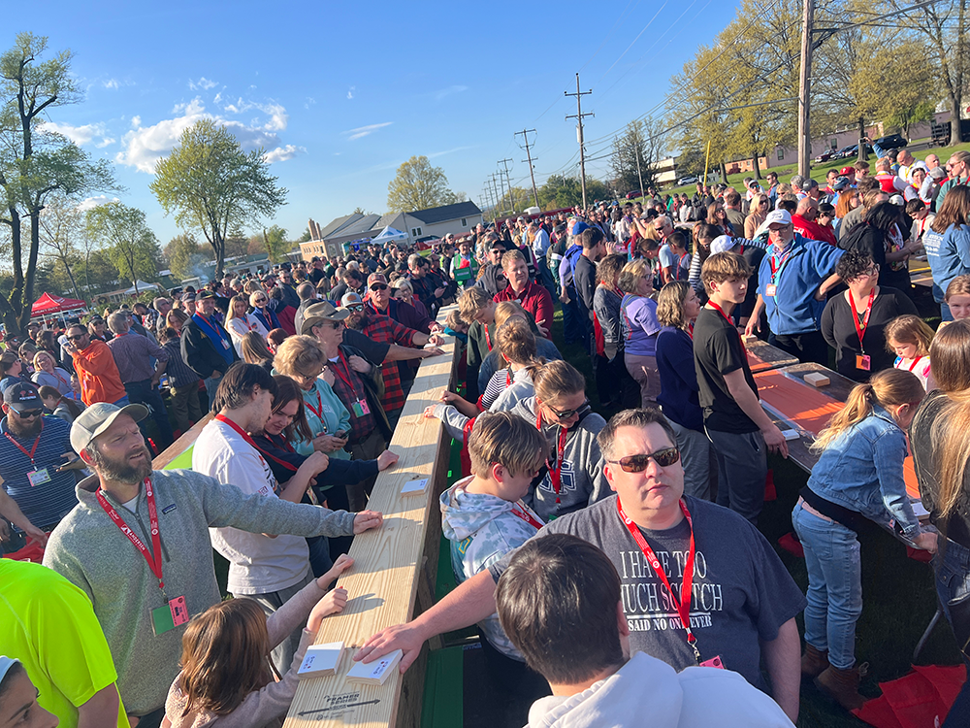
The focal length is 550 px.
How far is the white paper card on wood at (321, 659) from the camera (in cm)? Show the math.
Edge pixels: (298, 676), (342, 641)
True size ≈ 19.2 cm
Apparent size = sqrt((342 - 298)^2 + (676 - 641)^2) = 56 px
Depth = focal length * true size / apparent size = 550 * 19.2 / 56 = 188.6 cm
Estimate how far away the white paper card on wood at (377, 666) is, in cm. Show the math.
Edge pixels: (346, 677), (400, 661)
True size ≈ 18.4 cm
Apparent size = sqrt((400 - 346)^2 + (677 - 661)^2) = 56 px
Depth = focal length * true size / apparent size = 550 * 18.4 / 56 = 180.7 cm
